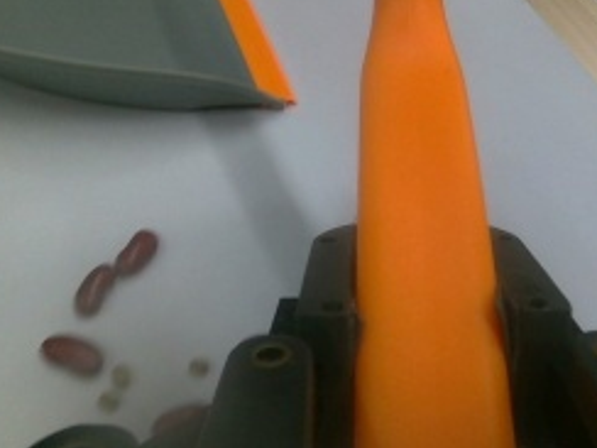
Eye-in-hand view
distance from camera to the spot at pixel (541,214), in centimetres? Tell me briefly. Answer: The spot at pixel (541,214) appears at a camera distance of 20.1 cm.
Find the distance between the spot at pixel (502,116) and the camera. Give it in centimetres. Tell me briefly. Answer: The spot at pixel (502,116) appears at a camera distance of 23.2 cm.
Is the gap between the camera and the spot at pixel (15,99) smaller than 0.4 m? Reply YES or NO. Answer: YES
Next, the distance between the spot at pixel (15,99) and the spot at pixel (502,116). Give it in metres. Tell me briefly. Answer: The spot at pixel (15,99) and the spot at pixel (502,116) are 0.192 m apart.
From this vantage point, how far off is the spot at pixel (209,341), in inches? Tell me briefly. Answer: Relative to the camera, the spot at pixel (209,341) sits at a depth of 6.1 in.
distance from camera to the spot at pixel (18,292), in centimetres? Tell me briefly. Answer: The z-distance from the camera to the spot at pixel (18,292) is 15.7 cm.
